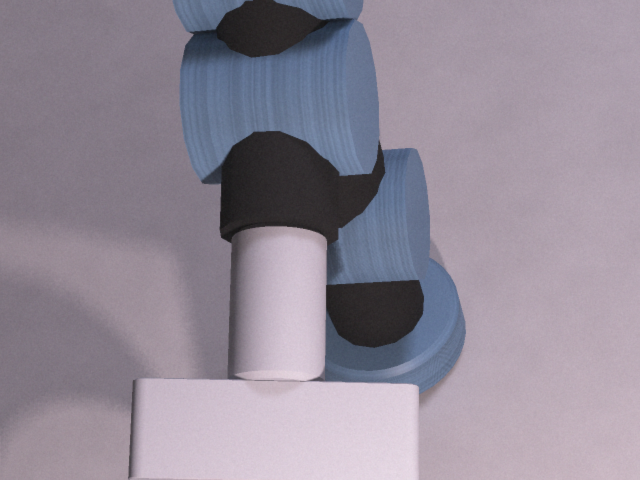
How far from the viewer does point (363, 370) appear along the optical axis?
105.7 centimetres

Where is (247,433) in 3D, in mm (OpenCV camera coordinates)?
(-34, 91, 813)

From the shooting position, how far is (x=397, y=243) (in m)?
0.973

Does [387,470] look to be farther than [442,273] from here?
No

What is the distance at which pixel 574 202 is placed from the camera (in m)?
1.148

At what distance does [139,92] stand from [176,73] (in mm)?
32

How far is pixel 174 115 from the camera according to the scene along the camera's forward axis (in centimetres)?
128.4

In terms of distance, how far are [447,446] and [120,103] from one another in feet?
1.351

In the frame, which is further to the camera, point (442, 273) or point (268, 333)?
point (442, 273)

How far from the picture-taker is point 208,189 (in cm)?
122.9

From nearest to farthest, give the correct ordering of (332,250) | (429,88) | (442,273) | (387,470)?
1. (387,470)
2. (332,250)
3. (442,273)
4. (429,88)

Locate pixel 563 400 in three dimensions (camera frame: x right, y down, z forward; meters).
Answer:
(0.149, 0.098, 1.053)

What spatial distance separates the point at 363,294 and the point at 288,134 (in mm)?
204

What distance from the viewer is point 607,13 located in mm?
1250

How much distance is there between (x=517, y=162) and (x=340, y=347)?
20.3 cm

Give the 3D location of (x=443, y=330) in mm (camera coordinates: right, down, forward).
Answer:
(76, 56, 1063)

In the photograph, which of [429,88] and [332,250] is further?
[429,88]

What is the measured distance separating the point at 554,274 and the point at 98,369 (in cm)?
30.8

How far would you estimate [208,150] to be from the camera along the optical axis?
0.857m

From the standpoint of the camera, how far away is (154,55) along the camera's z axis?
4.363 ft

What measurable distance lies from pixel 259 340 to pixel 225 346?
320 millimetres

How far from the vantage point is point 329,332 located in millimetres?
1081

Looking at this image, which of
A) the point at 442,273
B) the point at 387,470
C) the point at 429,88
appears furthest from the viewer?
the point at 429,88
